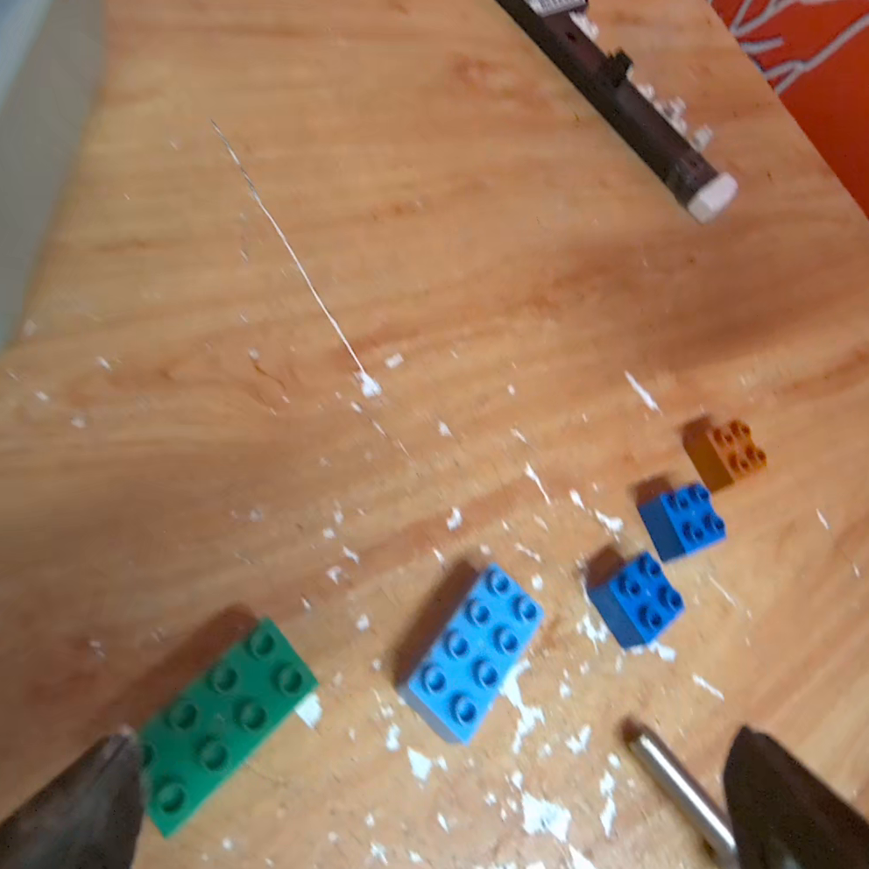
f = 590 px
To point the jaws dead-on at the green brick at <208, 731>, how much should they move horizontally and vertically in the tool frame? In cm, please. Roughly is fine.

Shift 7 centimeters left and 9 centimeters down.

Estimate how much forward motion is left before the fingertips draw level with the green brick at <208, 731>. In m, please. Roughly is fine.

Roughly 0.07 meters ahead of the tips.

